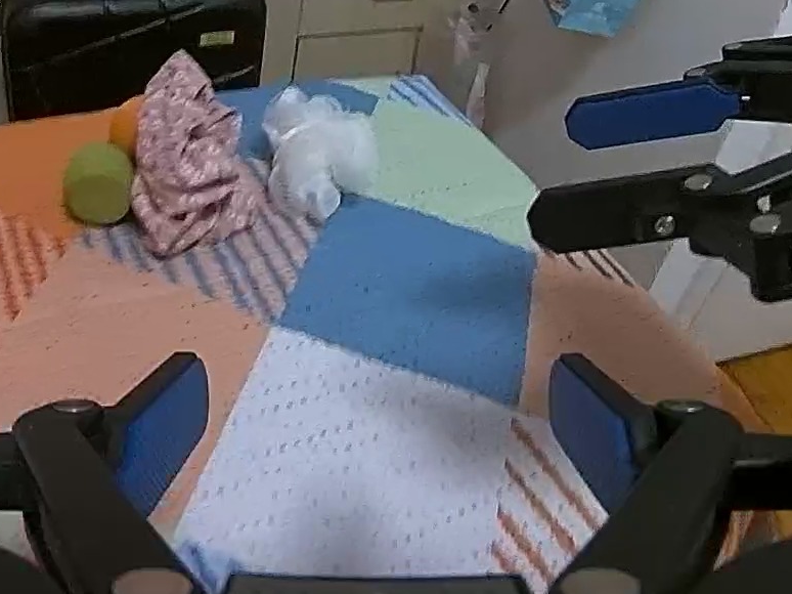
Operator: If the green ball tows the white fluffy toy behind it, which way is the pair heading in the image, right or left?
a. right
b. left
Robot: b.
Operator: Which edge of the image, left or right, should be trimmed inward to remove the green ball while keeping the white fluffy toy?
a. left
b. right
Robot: a.
